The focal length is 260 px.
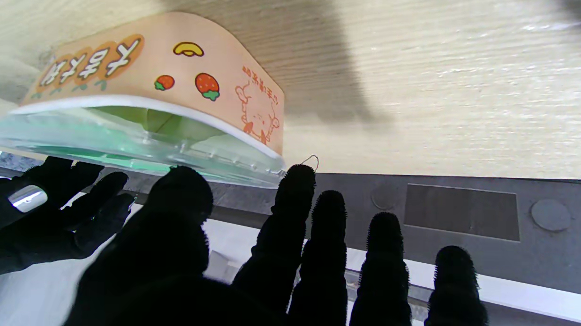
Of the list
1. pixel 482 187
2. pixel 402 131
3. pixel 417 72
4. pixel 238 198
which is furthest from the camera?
pixel 238 198

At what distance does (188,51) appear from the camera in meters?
0.111

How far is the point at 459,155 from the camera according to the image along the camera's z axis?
0.243 metres

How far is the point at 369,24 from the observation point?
114mm

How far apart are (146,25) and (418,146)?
22.0cm

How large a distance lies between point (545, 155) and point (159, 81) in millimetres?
293

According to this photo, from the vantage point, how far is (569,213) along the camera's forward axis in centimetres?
27.6

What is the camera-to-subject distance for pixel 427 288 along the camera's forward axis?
0.968ft

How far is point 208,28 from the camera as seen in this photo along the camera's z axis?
4.71 inches

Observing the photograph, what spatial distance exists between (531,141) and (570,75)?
87 mm

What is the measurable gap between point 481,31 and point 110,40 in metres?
0.172

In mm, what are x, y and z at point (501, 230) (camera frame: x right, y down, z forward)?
(242, 79, 292)

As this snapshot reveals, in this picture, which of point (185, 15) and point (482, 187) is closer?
point (185, 15)

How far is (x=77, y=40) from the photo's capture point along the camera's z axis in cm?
14.9

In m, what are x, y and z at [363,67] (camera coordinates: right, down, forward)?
(0.040, -0.052, 0.141)

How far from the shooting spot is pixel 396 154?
260 millimetres

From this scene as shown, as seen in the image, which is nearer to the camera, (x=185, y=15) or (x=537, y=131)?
(x=185, y=15)

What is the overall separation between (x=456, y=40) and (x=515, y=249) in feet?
0.937

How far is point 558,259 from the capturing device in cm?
26.6

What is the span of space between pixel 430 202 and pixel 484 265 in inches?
3.42

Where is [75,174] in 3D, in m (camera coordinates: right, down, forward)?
(-0.205, 0.011, 0.245)

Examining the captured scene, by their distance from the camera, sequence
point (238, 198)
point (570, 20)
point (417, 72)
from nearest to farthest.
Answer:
point (570, 20) < point (417, 72) < point (238, 198)

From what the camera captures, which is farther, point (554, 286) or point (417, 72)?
point (554, 286)
